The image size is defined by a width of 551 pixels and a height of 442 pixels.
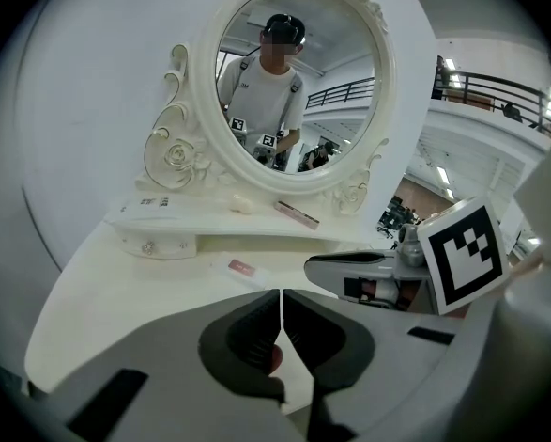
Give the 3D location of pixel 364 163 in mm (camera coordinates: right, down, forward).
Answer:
(285, -186, 391)

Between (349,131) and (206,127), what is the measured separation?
5.00m

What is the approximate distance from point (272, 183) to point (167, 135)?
0.26m

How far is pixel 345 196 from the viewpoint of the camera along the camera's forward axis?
0.43m

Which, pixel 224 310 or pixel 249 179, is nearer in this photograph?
pixel 224 310

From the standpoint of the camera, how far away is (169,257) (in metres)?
0.24

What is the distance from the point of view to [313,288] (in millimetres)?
302

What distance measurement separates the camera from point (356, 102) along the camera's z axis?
2879mm

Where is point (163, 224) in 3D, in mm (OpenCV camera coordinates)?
(-192, 5, 208)

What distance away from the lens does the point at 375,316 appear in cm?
5.7

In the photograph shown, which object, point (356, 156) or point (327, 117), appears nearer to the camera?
point (356, 156)

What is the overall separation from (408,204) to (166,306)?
5.71 m

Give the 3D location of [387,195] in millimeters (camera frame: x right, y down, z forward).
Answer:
(549, -128, 583)

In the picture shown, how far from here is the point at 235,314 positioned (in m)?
0.07

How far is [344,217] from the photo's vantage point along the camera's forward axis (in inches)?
19.58

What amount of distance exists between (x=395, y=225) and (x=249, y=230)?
16.682ft

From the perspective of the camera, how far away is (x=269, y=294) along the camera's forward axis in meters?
0.10

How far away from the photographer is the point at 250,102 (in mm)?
664

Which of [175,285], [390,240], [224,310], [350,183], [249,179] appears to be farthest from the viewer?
[390,240]

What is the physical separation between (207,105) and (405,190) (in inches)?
222.41

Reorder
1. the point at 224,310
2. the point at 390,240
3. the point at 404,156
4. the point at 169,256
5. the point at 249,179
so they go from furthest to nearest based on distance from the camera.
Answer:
the point at 390,240, the point at 404,156, the point at 249,179, the point at 169,256, the point at 224,310

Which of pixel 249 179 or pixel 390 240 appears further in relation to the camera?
pixel 390 240

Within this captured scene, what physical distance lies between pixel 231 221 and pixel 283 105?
2.651ft
